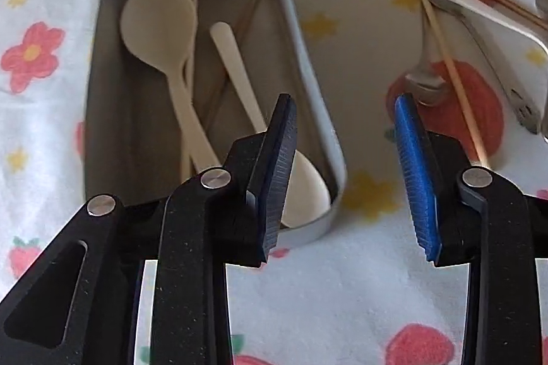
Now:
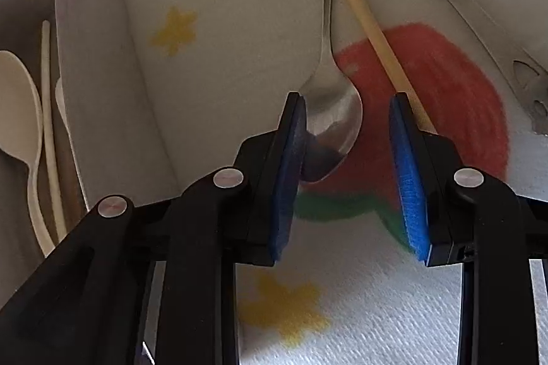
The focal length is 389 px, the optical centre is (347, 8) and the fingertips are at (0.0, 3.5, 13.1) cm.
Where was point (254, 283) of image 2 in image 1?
[353, 176]
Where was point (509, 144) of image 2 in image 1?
[504, 126]
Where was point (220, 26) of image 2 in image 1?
[356, 32]
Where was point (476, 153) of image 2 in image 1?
[487, 126]
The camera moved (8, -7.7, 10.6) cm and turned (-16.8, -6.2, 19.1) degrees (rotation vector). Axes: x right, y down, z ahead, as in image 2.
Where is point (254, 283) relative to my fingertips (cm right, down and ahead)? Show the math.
Match in image 1: (353, 176)
Lens distortion: too large to triangulate
Depth by eye ≈ 11.2 cm
Right of the camera ≈ -3.3 cm
Down from the camera ≈ 10.0 cm
From the fingertips = (right, down, depth) − fingertips = (-3.3, 10.0, 11.2) − (0.0, 3.5, 13.1) = (-3.3, 6.5, -1.9) cm
Would closing now pinch that exact spot? no
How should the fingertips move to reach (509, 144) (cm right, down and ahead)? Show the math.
Match in image 1: (504, 126)
Lens distortion: noticeable, but triangulation still works here
With the camera's turn undone = (504, 126) rotated by (16.8, 6.2, -19.1) degrees = (563, -52)
Disparity in y = -52 − 144 = -196 px
Pixels from centre = -52 − 8 = -60 px
Depth = (focal length × move down − pixels from centre × move ahead) / disparity = (389 × (-7.7) − (-60) × 10.6) / (-196) = (-2995.3 − (-636)) / (-196) = -2359.3 / (-196) = 12.0 cm
Right of the camera ≈ 5.6 cm
Down from the camera ≈ 4.7 cm
From the fingertips = (right, down, depth) − fingertips = (5.6, 4.7, 12.0) − (0.0, 3.5, 13.1) = (5.6, 1.2, -1.1) cm
Would closing now pinch that exact spot? no
